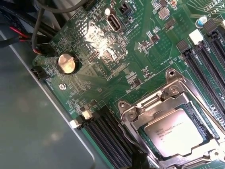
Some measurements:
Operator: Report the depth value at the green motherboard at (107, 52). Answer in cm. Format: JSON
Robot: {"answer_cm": 14.9}
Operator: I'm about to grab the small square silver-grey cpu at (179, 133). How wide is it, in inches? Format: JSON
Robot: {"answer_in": 1.7}
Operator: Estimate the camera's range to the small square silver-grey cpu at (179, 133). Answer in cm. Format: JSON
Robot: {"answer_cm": 14.4}
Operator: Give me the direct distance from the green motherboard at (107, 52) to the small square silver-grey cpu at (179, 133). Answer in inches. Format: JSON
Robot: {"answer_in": 4.0}
